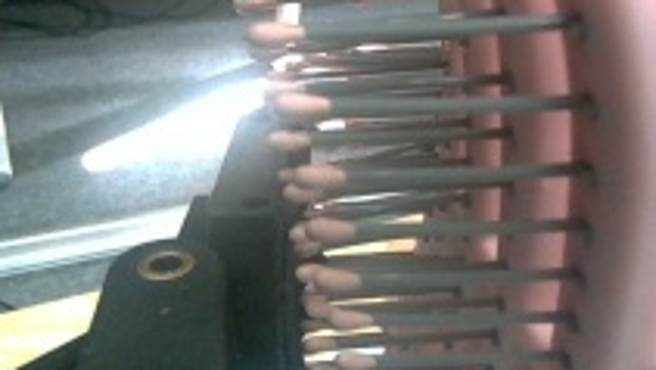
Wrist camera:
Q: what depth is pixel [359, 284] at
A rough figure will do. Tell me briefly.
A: By my estimate, pixel [359, 284] is 0.08 m from the camera.
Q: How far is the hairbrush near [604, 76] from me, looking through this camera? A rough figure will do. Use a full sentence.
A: The z-distance from the camera to the hairbrush near [604, 76] is 0.06 m.
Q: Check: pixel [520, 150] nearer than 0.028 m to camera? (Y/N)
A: N
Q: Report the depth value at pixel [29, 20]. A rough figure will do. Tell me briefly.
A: Measured from the camera, pixel [29, 20] is 1.79 m away.
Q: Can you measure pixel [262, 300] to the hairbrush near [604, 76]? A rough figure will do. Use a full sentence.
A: Measured in 3D, the distance from pixel [262, 300] to the hairbrush near [604, 76] is 0.05 m.
